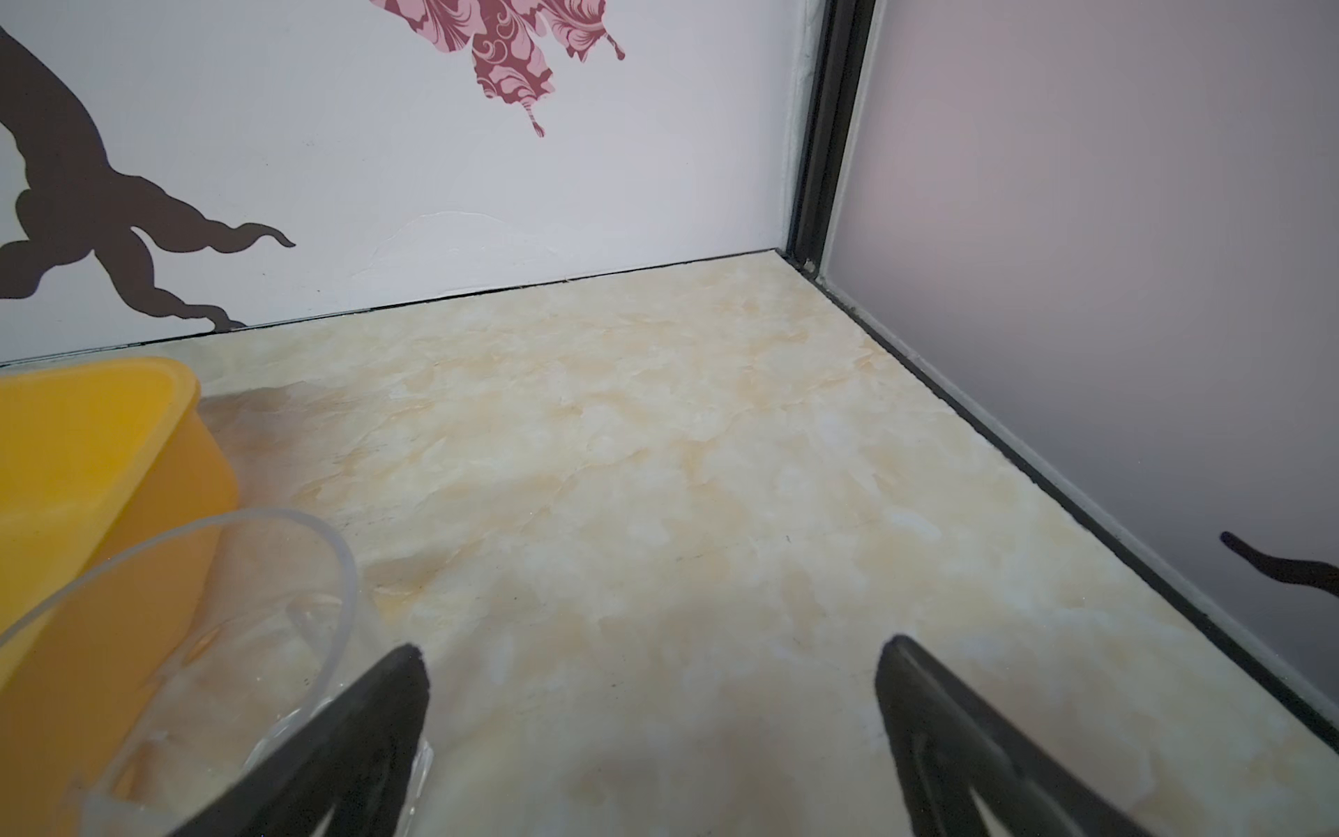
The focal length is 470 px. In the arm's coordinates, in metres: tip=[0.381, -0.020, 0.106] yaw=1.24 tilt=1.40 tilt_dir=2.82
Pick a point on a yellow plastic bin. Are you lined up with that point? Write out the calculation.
Yellow plastic bin: at (150, 455)
Going straight down, the gripper lands at: (658, 815)
Error right in the image ~ -0.185 m
Error up in the image ~ 0.082 m
Image right, in the arm's axes = (cos(yaw), sin(yaw)) = (cos(1.24), sin(1.24)) = (0.325, 0.946)
Image up, in the arm's axes = (-sin(yaw), cos(yaw)) = (-0.946, 0.325)
Move = error right * image right + error up * image up = -0.185 * (0.325, 0.946) + 0.082 * (-0.946, 0.325) = (-0.138, -0.148) m
New position = tip + move = (0.381, -0.020) + (-0.138, -0.148) = (0.243, -0.168) m
Length of the move = sqrt((-0.138)**2 + (-0.148)**2) = 0.202 m
Lined up (within 0.02 m)? 0.202 >= 0.02, so no
